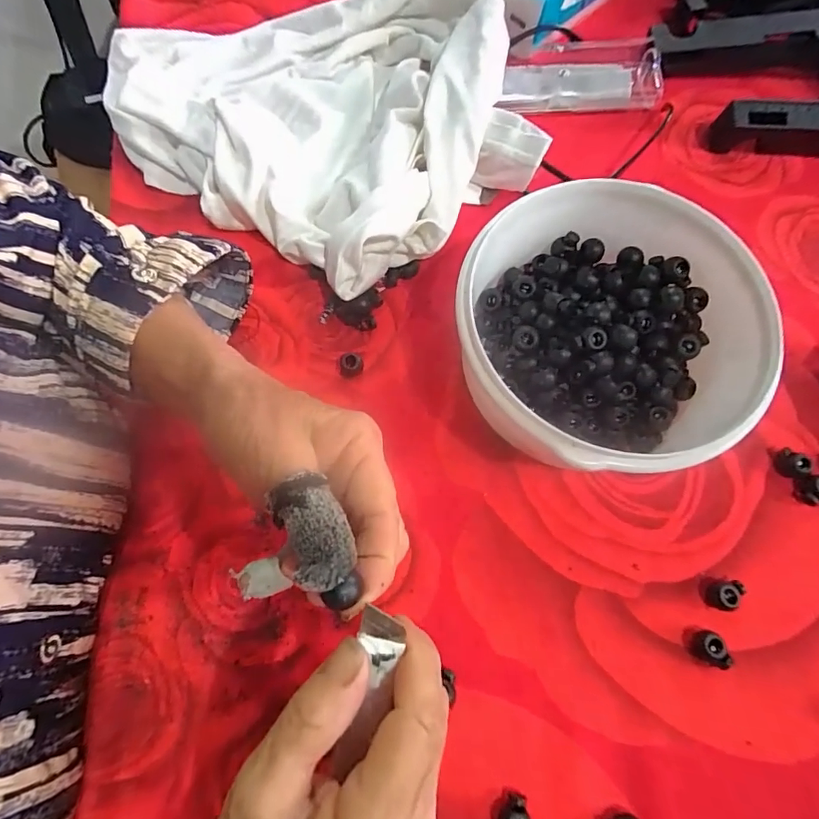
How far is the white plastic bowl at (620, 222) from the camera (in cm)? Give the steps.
Endpoints: (455, 326), (782, 326)
Physical size: about 18.9 cm
Size in pixels = 782 - 455 = 327 px
Focal length: about 480 px
Depth = focal length * physical size / size in pixels = 480 * 18.9 / 327 = 27.7 cm
